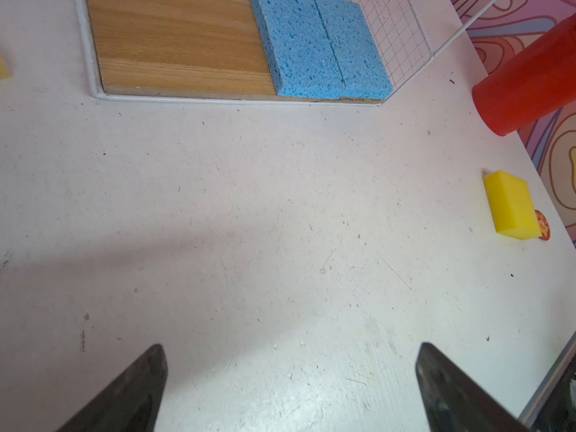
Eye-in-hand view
A person facing the same way as the camera: which side of the light blue sponge at pixel (292, 32) is the yellow sponge at pixel (511, 206) on for them, right or left? -> right
Want the yellow sponge at pixel (511, 206) closer to the image centre? Push it from which side, left or right? -> right
